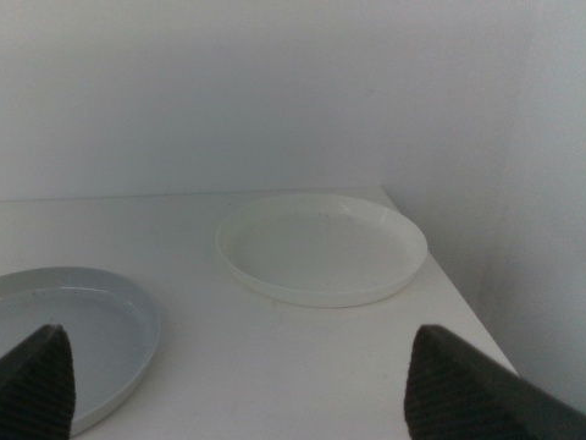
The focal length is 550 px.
Looking at this shot, is the grey bowl located at 92,328 on the left side of the fingertips? (Y/N) Y
For horizontal alignment with the stationary gripper, must the white bowl located at 321,248 be moved to the left? (Y/N) Y
Which is it in the photo: is the white bowl located at 321,248 up or down from the grey bowl located at 92,328? Up
Looking at this image, if the gripper moves 40cm forward, will the fingertips travel beyond the grey bowl located at 92,328? (Y/N) Y
